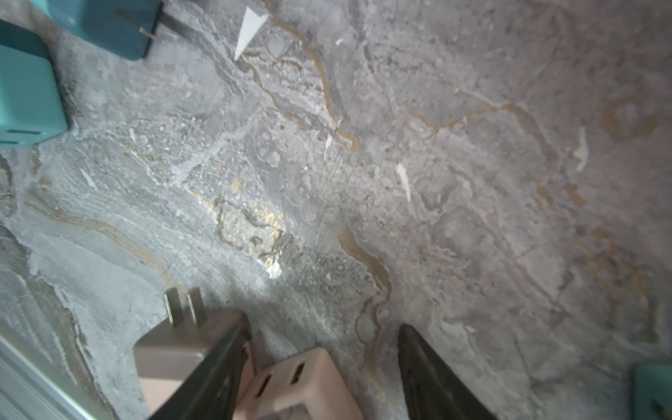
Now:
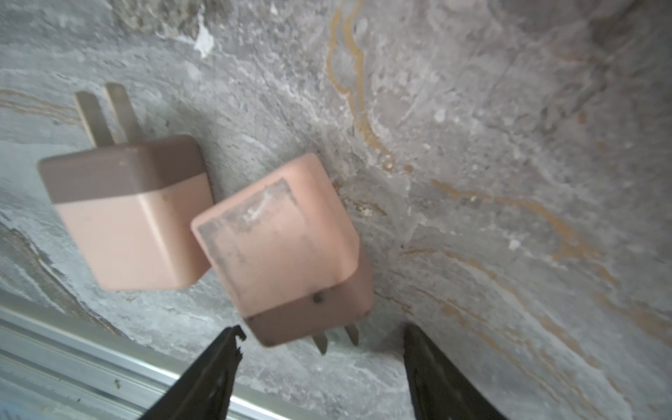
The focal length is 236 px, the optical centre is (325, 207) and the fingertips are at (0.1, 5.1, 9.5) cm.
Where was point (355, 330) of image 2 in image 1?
out of view
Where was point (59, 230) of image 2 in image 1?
[106, 327]
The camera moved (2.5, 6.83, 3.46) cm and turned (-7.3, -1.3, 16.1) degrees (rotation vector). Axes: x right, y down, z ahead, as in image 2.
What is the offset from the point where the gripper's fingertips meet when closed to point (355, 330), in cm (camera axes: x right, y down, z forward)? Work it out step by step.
Same point in image 1: out of view, so can't triangulate
Depth ≈ 9.8 cm
Right of the camera ≈ 1.3 cm
Down from the camera ≈ 4.8 cm
From the fingertips = (right, down, depth) − fingertips = (1.3, 4.8, 9.8) − (0.1, 5.1, 9.5) = (1.2, -0.3, 0.3) cm
Is that point where the fingertips would close? yes
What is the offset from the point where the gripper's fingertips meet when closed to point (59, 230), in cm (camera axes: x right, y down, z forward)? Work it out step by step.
Same point in image 1: (106, 327)
Lens distortion: small
Corrected for the turn = (106, 327) rotated by (7.3, 1.3, -16.1) degrees = (164, 339)
Parallax in y = 339 − 230 = 109 px
Pixels from centre = 339 − 207 = 132 px
Depth = (focal length × move down − pixels from centre × move ahead) / parallax = (236 × 6.83 − 132 × 3.46) / 109 = (1611.88 − 456.72) / 109 = 1155.16 / 109 = 10.6 cm
Right of the camera = (x − centre x) × depth / focal length = (59 − 325) × 10.6 / 236 = -11.9 cm
Down from the camera = (y − centre y) × depth / focal length = (230 − 207) × 10.6 / 236 = 1.0 cm
From the fingertips = (right, down, depth) − fingertips = (-11.9, 1.0, 10.6) − (0.1, 5.1, 9.5) = (-12.0, -4.1, 1.1) cm
Is that point where the fingertips would close? no
